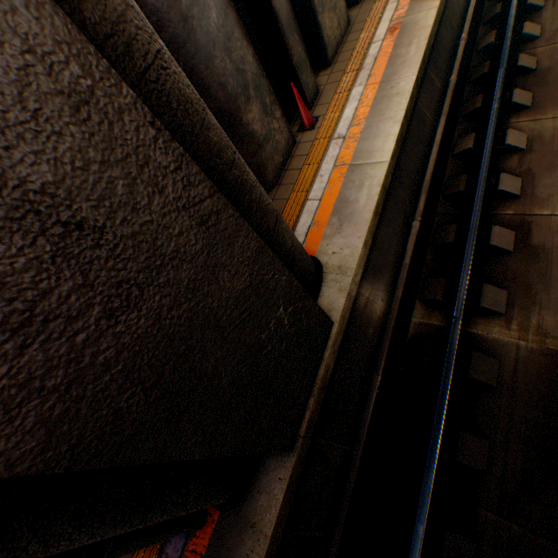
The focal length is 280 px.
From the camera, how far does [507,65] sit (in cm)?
545

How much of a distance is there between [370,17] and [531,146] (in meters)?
4.63

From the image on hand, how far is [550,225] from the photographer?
13.2 ft

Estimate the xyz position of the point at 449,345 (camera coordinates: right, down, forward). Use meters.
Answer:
(2.20, 0.86, 3.59)

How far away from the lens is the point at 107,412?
128 cm

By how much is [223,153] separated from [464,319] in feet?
12.3

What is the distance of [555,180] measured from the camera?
427 centimetres

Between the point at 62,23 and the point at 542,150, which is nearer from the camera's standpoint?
the point at 62,23

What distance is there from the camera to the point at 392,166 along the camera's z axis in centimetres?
452

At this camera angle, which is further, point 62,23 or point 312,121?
point 312,121

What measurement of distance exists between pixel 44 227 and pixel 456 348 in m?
4.36

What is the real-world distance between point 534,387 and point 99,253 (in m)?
4.60

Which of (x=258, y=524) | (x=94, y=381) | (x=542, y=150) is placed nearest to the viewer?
(x=94, y=381)

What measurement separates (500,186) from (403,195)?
4.70ft

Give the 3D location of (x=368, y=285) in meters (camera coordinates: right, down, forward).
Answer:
(1.35, 0.10, 4.20)

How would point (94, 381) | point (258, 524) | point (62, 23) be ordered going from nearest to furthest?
point (62, 23), point (94, 381), point (258, 524)

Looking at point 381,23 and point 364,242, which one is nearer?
point 364,242

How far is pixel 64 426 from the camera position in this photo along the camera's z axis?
3.76ft

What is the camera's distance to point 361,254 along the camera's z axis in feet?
12.7

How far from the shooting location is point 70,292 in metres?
1.09

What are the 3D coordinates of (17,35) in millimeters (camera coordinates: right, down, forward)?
(-813, -757, 866)

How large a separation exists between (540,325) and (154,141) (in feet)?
15.4

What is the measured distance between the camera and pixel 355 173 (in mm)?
4484
